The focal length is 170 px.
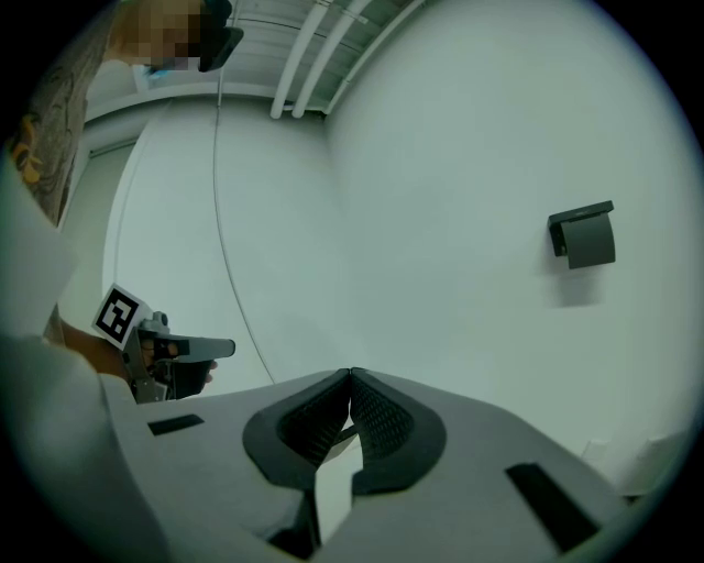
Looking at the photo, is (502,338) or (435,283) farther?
(435,283)

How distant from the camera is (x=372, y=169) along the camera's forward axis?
34.18 inches

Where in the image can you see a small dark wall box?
(583, 235)

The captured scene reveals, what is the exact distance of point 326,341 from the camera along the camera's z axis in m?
1.000

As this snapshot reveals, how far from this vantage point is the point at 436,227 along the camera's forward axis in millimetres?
608

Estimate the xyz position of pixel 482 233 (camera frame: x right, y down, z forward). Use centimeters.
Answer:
(43.7, -16.1, 46.0)

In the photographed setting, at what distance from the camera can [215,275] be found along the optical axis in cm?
74.8

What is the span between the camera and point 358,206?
40.55 inches

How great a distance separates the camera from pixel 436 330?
65.9 cm

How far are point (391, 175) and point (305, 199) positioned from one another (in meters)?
0.630

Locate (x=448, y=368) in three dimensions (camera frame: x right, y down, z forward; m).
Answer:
(0.418, 0.379, 0.611)

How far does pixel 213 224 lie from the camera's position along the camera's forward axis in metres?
0.772

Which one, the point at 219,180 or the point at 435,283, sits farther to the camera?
the point at 219,180

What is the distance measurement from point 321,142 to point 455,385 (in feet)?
6.646

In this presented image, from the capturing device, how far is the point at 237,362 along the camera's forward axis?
0.730m

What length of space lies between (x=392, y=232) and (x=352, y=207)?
1.388ft

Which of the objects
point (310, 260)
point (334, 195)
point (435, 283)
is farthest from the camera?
point (334, 195)

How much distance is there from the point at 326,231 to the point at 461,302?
93.4cm
